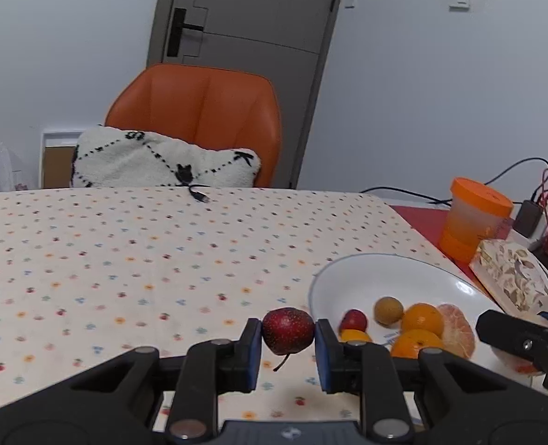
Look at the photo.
(1) what is distance of the orange-lidded cup at (474, 219) to the camera
Give it in centimeters.
Solution: 42.4
(2) So how far is the patterned tissue pack at (516, 276) from the small dark red fruit at (288, 330), in centimeters?
Solution: 34.3
(3) Please tell me the depth of the peeled citrus at (456, 337) as seen from the camera. Give it in centimeters.
Solution: 26.0
